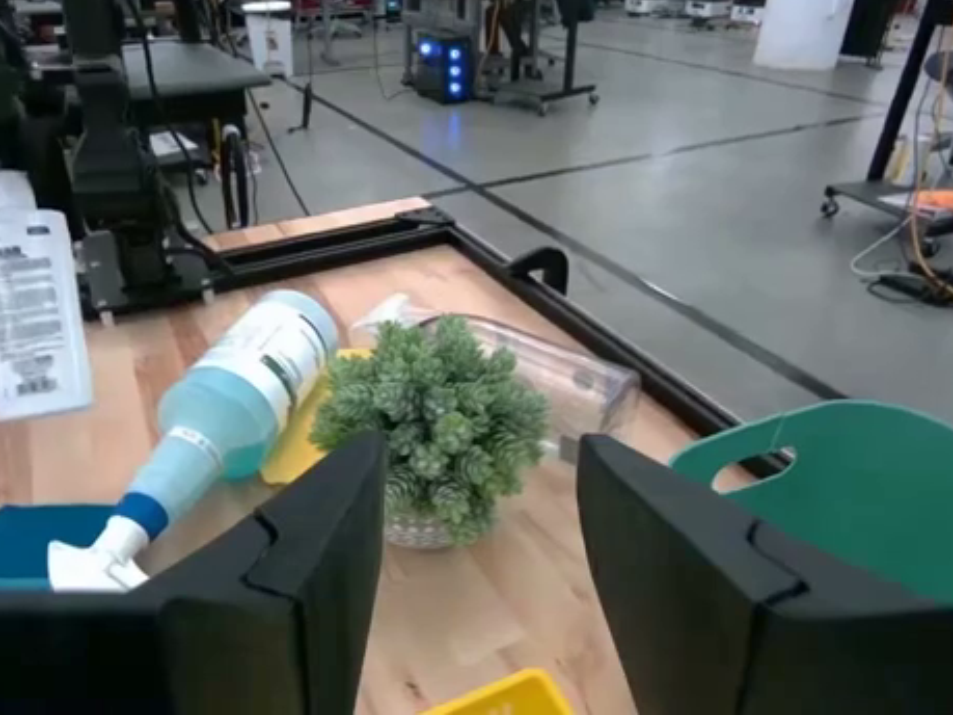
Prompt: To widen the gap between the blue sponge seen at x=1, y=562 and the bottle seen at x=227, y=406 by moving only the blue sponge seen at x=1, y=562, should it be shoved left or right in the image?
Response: left

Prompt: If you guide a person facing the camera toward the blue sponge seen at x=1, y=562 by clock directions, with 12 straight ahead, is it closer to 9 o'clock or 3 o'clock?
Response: 3 o'clock

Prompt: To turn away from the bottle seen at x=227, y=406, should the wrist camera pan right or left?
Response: right

